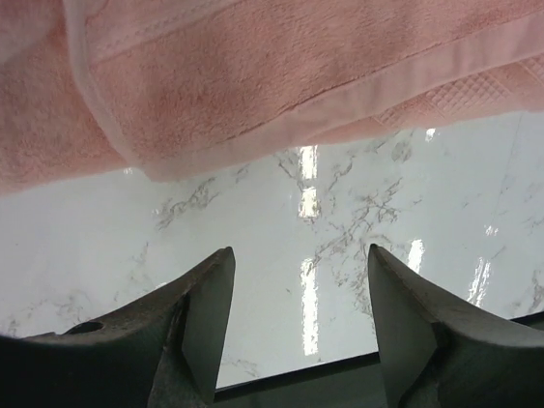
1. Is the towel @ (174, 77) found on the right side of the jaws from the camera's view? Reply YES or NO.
NO
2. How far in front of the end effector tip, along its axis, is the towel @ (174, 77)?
5.6 centimeters from the fingertips.
